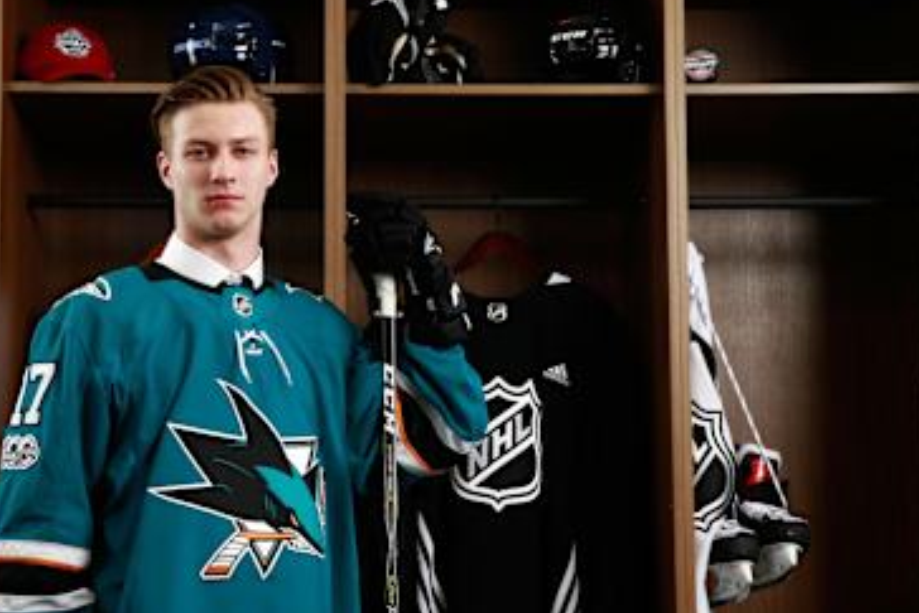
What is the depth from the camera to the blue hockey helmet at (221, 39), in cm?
250.2
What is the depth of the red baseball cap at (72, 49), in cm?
245.3
